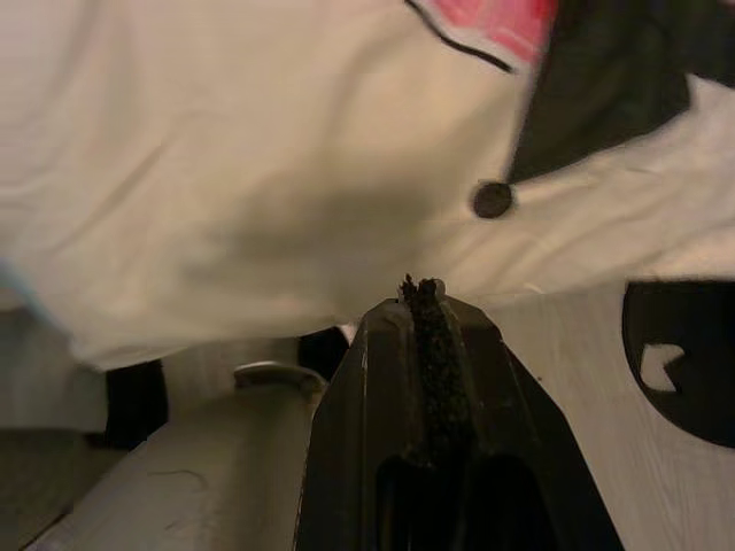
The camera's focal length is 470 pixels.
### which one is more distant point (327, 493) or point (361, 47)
point (361, 47)

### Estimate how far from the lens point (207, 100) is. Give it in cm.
18.1 centimeters

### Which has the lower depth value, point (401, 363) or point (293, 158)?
point (401, 363)

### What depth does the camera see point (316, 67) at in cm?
17.7 centimeters

